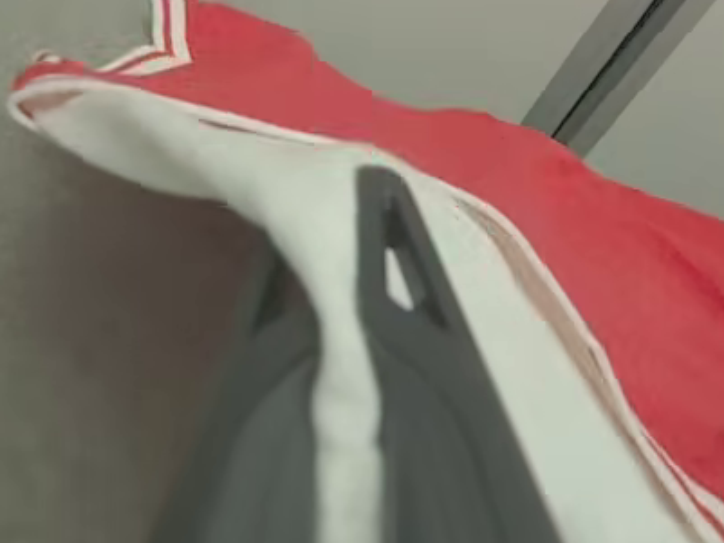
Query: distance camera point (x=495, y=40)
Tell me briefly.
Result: 64.9 centimeters.
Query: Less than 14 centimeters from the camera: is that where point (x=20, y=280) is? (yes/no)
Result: no
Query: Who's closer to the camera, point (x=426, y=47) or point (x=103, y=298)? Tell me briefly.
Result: That's point (x=103, y=298).
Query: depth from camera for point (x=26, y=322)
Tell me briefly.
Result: That's 20.9 centimeters.
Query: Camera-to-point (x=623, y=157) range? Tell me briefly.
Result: Its depth is about 71.0 centimeters.
